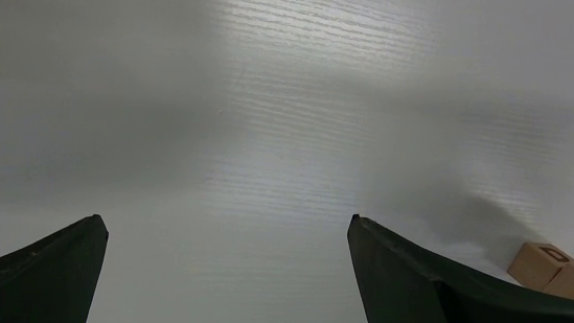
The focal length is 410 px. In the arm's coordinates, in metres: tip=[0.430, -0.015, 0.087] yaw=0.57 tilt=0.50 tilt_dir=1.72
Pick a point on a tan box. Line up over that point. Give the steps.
Tan box: at (537, 267)
Where the gripper would land: (198, 151)
Gap right in the image ~ 0.242 m
Gap up in the image ~ -0.109 m
Image right, in the arm's axes = (cos(yaw), sin(yaw)) = (cos(0.57), sin(0.57)) = (0.842, 0.540)
Image up, in the arm's axes = (-sin(yaw), cos(yaw)) = (-0.540, 0.842)
Move = gap right * image right + gap up * image up = 0.242 * (0.842, 0.540) + (-0.109) * (-0.540, 0.842) = (0.263, 0.039) m
New position = tip + move = (0.430, -0.015) + (0.263, 0.039) = (0.693, 0.024) m
Distance to move = sqrt(0.263**2 + 0.039**2) = 0.266 m
Already lined up (within 0.02 m)? 0.266 >= 0.02, so no
